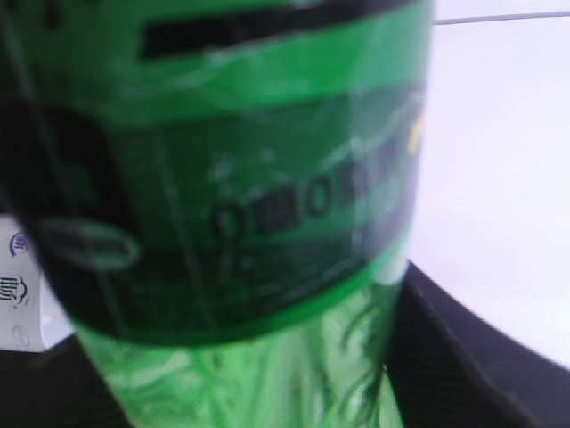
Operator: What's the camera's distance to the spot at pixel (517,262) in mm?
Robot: 362 millimeters.
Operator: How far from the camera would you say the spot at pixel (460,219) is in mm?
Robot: 375 millimeters.
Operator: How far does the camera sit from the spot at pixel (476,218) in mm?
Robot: 372 millimeters.
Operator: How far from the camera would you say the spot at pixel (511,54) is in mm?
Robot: 371 millimeters.
